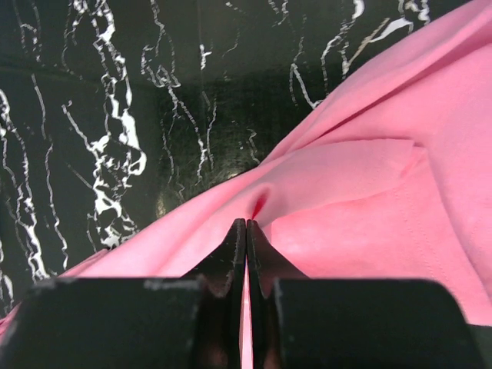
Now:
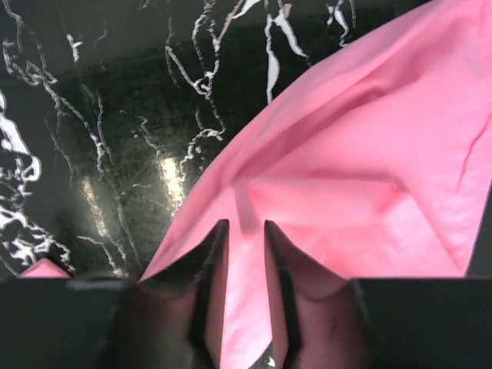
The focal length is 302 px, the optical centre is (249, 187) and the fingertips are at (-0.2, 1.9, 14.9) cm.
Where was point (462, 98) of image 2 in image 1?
out of view
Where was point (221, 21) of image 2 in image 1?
[356, 44]
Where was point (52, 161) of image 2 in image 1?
[158, 159]
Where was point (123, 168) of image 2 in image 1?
[221, 178]
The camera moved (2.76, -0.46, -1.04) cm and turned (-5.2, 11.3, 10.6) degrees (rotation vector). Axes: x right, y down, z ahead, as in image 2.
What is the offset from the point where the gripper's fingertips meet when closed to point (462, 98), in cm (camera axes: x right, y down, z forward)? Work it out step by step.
In image 1: out of view, so can't triangulate
Depth by eye ≈ 18.2 cm
Right of the camera ≈ 13.0 cm
Down from the camera ≈ -5.4 cm
From the fingertips = (right, down, depth) - fingertips = (13.0, -5.4, 18.2) - (-0.2, 1.9, 14.9) = (13.2, -7.3, 3.3) cm
Is that point where the fingertips would close? no
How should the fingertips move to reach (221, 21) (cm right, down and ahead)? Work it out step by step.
In image 1: (356, 44)
Lens distortion: small
Corrected for the turn = (356, 44) rotated by (5.2, -11.3, -10.6) degrees = (266, 3)
Shift in x = 266 - 221 = 45 px
Pixels from centre = 266 - 249 = 17 px
Depth = (focal length * move right - pixels from centre * move ahead) / shift = (302 * 2.76 - 17 * (-1.04)) / 45 = (833.52 - (-17.68)) / 45 = 851.2 / 45 = 18.9 cm
Right of the camera = (x - centre x) * depth / focal length = (221 - 249) * 18.9 / 302 = -1.8 cm
Down from the camera = (y - centre y) * depth / focal length = (21 - 187) * 18.9 / 302 = -10.4 cm
From the fingertips = (right, down, depth) - fingertips = (-1.8, -10.4, 18.9) - (-0.2, 1.9, 14.9) = (-1.6, -12.3, 4.0) cm
Is that point where the fingertips would close? no
